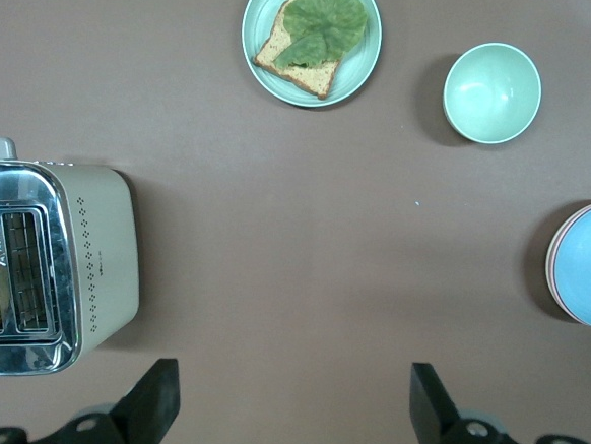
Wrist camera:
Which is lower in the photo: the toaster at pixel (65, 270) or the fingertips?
The fingertips are lower in the photo.
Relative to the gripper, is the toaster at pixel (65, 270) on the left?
yes
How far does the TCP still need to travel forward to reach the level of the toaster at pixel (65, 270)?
Close to 0.279 metres.
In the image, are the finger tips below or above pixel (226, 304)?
The finger tips appear below pixel (226, 304) in the image.
